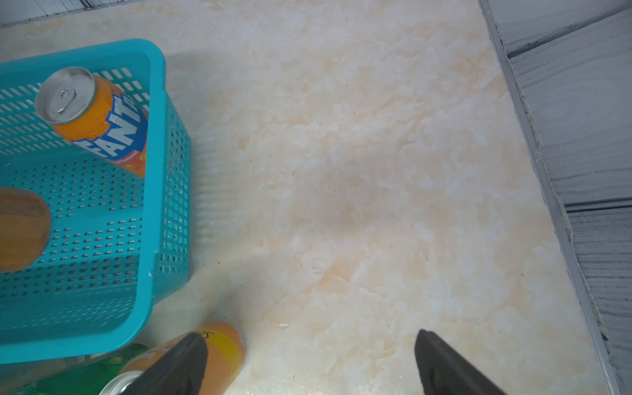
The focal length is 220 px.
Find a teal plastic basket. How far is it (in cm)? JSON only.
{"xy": [77, 302], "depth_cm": 25.7}
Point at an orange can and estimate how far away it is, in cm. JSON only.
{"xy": [86, 109], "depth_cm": 18.9}
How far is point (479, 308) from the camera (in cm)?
23.6
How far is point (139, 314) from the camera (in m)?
0.162
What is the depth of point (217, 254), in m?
0.272
